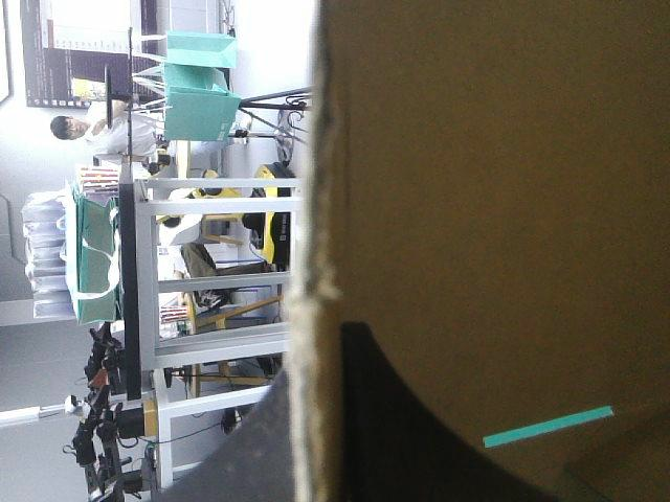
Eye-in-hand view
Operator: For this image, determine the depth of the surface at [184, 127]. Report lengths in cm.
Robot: 277.7
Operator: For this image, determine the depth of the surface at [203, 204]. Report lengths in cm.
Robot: 189.0
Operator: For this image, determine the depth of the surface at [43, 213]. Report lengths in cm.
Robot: 209.3
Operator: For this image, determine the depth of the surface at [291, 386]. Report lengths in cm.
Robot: 8.8
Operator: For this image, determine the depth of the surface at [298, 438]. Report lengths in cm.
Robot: 7.3
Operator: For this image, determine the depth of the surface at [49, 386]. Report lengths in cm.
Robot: 394.4
